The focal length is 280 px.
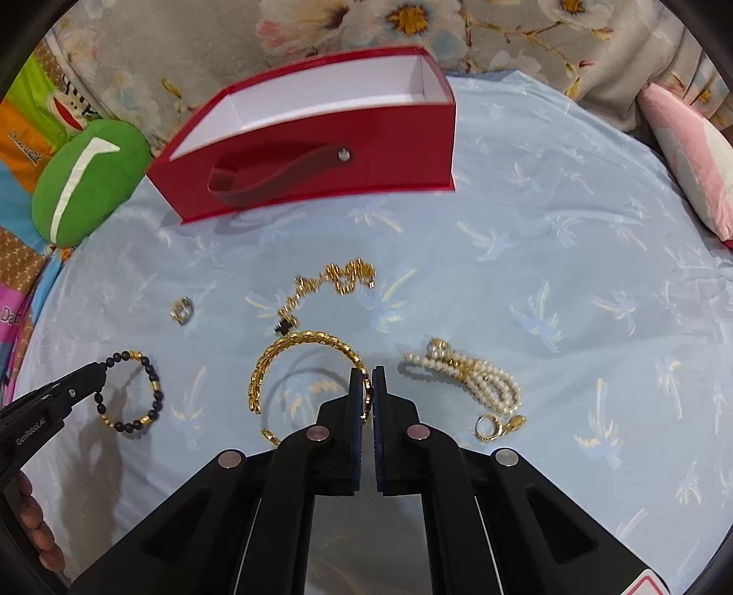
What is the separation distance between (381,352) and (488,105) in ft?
1.374

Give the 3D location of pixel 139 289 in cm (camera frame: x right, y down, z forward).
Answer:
(-25.5, -2.0, 24.0)

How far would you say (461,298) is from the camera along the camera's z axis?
18.2cm

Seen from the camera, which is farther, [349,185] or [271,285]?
[349,185]

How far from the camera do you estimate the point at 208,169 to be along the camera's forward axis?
0.229 m

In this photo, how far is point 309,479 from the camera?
6.5cm

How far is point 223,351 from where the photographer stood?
0.601 feet

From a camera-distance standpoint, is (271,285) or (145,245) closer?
(271,285)

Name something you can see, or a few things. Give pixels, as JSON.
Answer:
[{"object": "orange package", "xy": [21, 151]}, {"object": "green cushion", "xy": [87, 183]}]

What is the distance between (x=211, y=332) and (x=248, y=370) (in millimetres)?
51

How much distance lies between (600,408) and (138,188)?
30.76 inches

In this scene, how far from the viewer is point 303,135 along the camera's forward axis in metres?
0.204

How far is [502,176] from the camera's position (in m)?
0.257

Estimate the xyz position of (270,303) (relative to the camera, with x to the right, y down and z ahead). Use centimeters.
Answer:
(-7.2, -0.3, 20.1)

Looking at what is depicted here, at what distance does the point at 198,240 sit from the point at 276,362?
0.190 metres

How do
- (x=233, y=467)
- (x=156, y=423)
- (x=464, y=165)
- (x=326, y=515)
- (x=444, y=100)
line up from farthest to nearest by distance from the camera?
(x=464, y=165)
(x=444, y=100)
(x=156, y=423)
(x=326, y=515)
(x=233, y=467)

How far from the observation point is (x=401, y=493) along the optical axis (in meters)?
0.067

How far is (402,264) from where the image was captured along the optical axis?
0.671 ft
